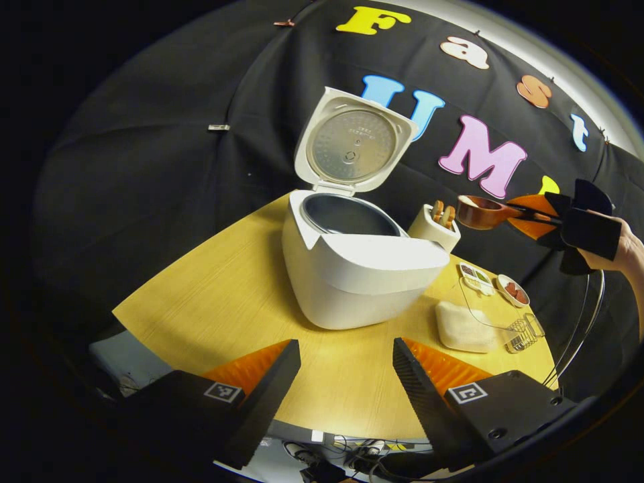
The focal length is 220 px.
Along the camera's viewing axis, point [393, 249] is 269 mm out.
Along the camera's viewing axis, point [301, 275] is 320 mm out.
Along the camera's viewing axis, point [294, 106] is 688 mm out.
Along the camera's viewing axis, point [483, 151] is 592 mm out.
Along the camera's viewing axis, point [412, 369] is 92 mm out.
